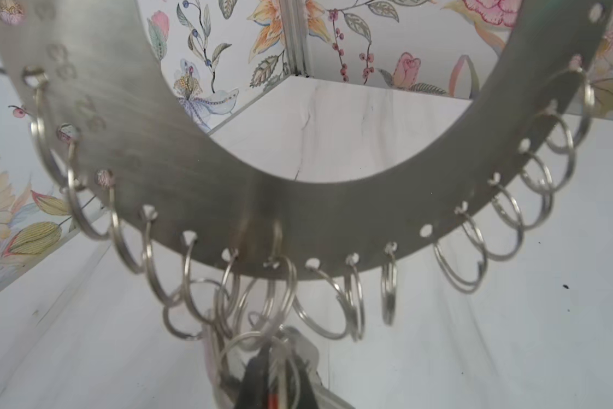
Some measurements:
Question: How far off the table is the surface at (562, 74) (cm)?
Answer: 26.2 cm

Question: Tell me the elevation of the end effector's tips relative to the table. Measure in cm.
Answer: 21.7 cm

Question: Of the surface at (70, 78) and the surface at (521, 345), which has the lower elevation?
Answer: the surface at (521, 345)

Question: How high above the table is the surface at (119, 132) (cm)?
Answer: 27.8 cm

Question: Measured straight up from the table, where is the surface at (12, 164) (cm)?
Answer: 10.1 cm

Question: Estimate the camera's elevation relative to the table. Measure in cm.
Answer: 31.1 cm

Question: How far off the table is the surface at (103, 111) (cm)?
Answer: 28.3 cm

